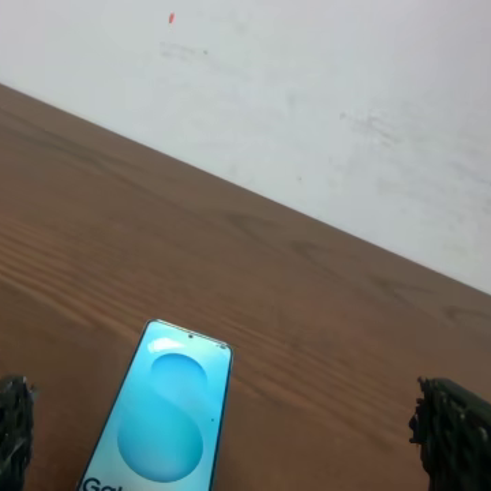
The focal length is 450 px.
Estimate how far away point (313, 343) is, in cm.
39.7
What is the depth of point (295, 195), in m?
0.620
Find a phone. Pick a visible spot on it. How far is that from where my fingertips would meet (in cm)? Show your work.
Where the fingertips would meet: at (218, 403), depth ≈ 9.5 cm
Phone: at (154, 454), depth ≈ 24.9 cm
Forward = object depth − fingertip depth = 24.9 − 9.5 = 15.4 cm
Right of the fingertips ≈ -3.8 cm
Down from the fingertips ≈ 8.4 cm
Straight-line distance = √(forward² + right² + down²) = √(15.4² + (-3.8)² + 8.4²) = 17.9 cm
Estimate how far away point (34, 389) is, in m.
0.265
